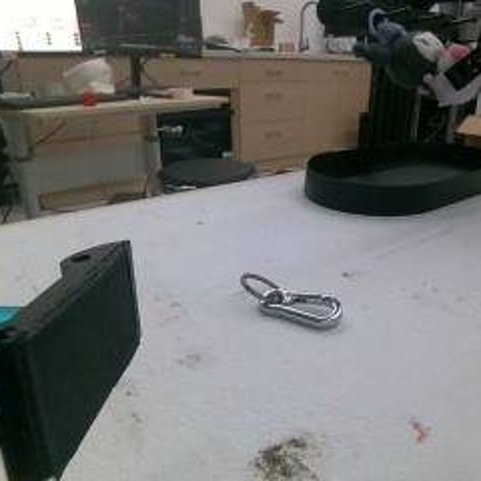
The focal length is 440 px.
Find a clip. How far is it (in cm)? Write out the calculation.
Pixel: (279, 301)
Opposite edges: (249, 291), (340, 317)
Span in the image = √((340 - 249)² + (317 - 291)²) = 95 px
Physical span ≈ 5.8 cm
Depth = focal length · physical span / span in the image = 440 · 5.8 / 95 = 26.9 cm
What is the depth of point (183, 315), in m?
0.250
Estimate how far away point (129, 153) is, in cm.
206.4
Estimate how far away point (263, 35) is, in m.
3.083
